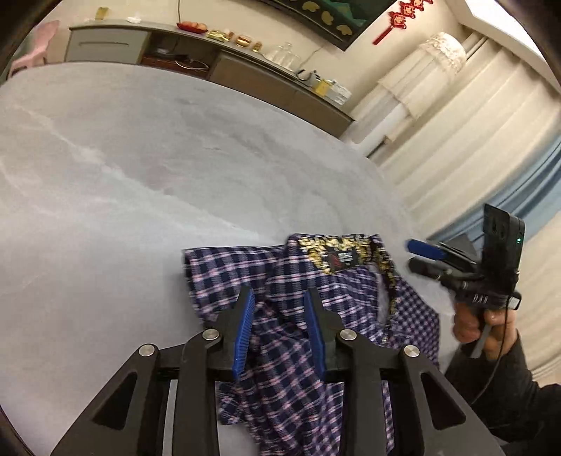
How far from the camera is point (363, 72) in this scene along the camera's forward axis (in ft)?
4.387

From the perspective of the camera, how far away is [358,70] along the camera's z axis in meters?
1.328

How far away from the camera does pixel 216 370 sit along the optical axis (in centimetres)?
6.6

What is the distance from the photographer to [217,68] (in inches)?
38.21

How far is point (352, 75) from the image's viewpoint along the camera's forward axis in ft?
4.511

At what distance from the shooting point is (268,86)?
1156mm
